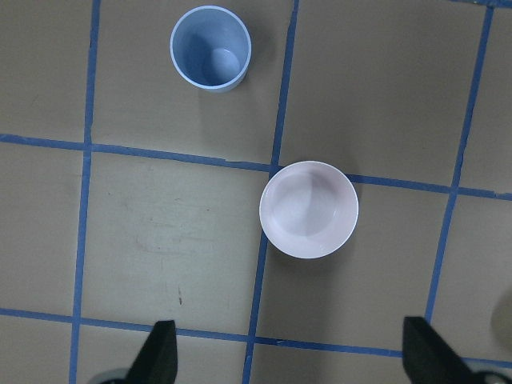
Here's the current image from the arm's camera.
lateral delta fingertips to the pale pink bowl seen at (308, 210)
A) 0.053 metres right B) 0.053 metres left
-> A) 0.053 metres right
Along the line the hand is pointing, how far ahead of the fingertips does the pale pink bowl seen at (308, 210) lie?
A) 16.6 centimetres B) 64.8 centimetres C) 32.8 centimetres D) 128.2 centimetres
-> C) 32.8 centimetres
